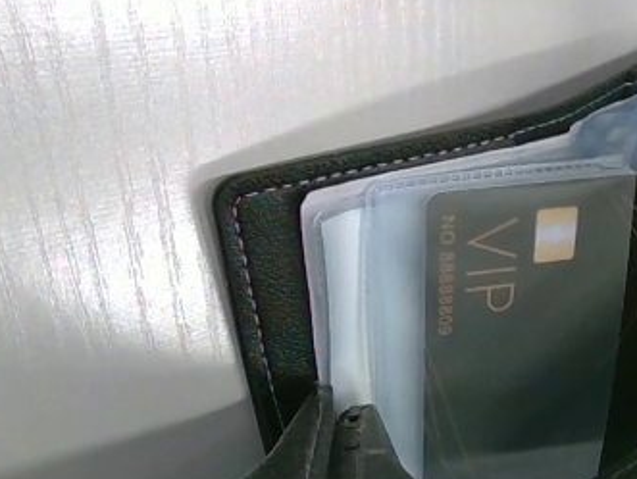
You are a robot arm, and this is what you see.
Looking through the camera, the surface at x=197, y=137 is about 12.8 centimeters away.
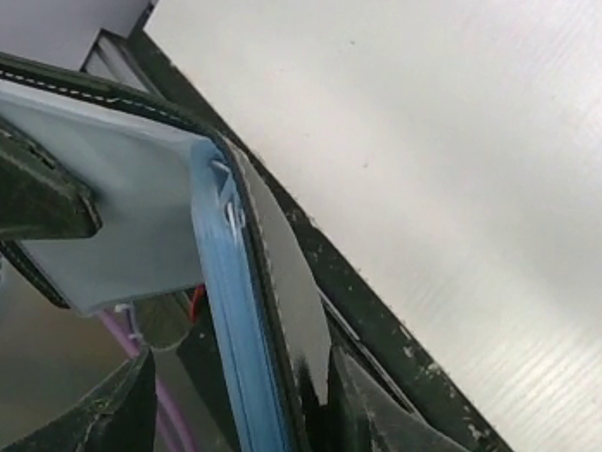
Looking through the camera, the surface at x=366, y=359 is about 42.5 centimeters away.
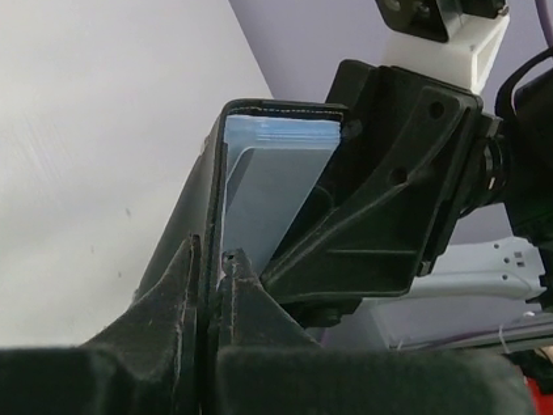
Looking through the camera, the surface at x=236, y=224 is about 19.0 centimeters away.
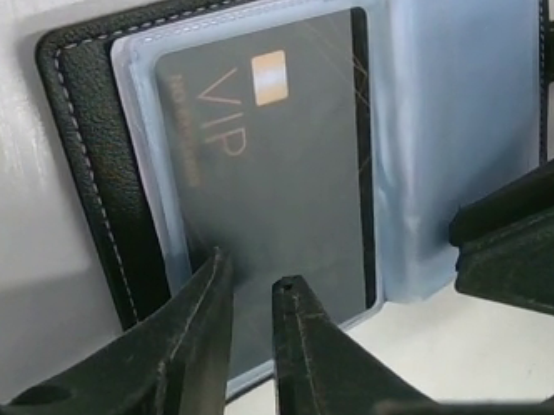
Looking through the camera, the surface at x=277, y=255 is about 16.1 centimeters away.
